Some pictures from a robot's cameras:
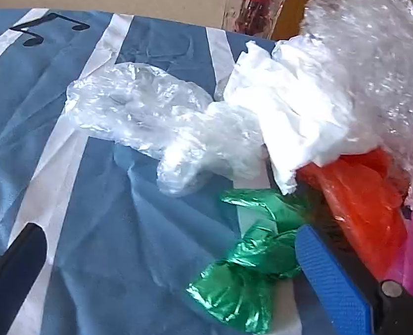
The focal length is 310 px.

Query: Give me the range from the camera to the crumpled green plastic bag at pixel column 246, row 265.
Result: 15 cm
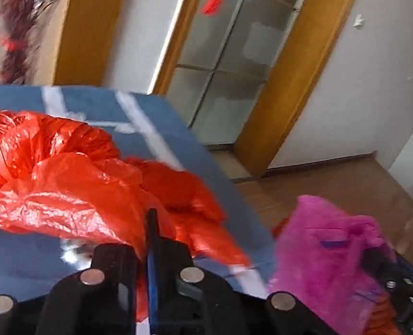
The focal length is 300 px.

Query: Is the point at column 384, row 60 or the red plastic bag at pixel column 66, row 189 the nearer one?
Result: the red plastic bag at pixel column 66, row 189
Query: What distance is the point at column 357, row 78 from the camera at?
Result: 189 cm
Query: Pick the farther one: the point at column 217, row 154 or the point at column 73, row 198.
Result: the point at column 217, row 154
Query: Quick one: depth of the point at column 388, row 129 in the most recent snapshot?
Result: 335 cm
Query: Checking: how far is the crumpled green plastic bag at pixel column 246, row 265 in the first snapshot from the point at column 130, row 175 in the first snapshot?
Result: 9 cm
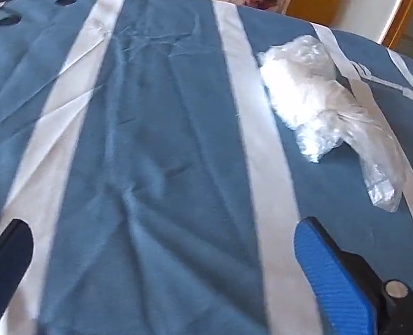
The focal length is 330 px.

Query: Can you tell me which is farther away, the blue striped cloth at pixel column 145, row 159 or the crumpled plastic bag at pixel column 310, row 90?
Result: the crumpled plastic bag
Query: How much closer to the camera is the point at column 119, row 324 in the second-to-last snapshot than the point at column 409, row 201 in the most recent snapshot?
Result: 15 cm
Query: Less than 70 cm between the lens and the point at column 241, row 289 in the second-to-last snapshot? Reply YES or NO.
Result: YES
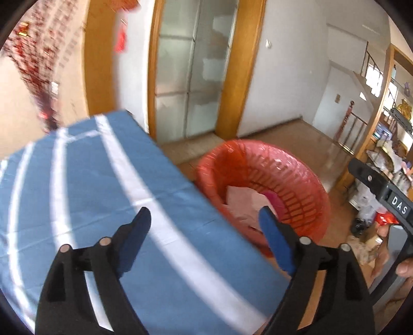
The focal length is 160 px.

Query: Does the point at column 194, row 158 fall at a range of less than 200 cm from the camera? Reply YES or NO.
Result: YES
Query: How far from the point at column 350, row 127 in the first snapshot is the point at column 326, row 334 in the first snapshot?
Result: 11 cm
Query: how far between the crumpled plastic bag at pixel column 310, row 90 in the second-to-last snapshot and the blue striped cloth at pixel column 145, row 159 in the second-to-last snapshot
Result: 12 cm
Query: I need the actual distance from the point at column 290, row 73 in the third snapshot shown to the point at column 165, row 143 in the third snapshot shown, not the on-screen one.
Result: 11 cm
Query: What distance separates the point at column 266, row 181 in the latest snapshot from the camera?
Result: 43 cm
